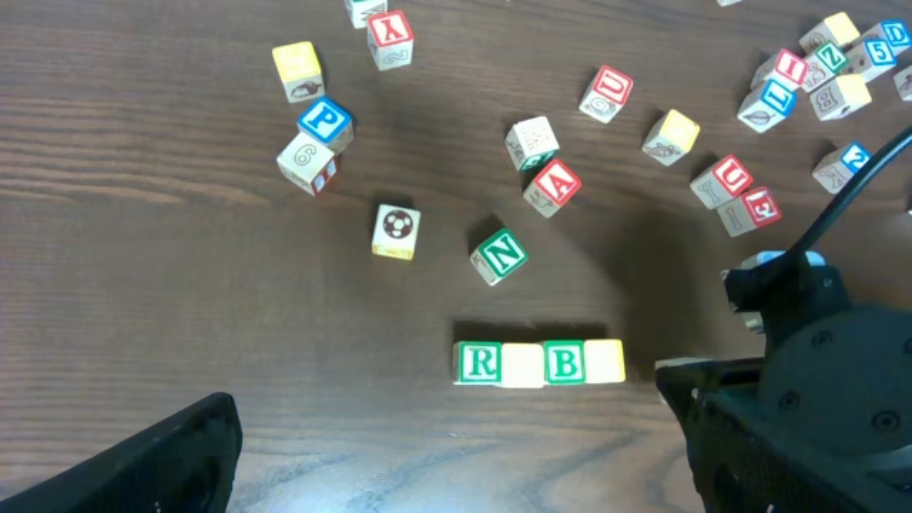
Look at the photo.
- If pixels are streamed from the bottom row upward, does the blue-bordered cube located at (324,121) arrive before the pale block located at (391,37)?
= yes
- If this picture were rotated 90 degrees counterclockwise, which of the pale block located at (391,37) or the blue-bordered cube located at (324,121) would be further left?
= the pale block
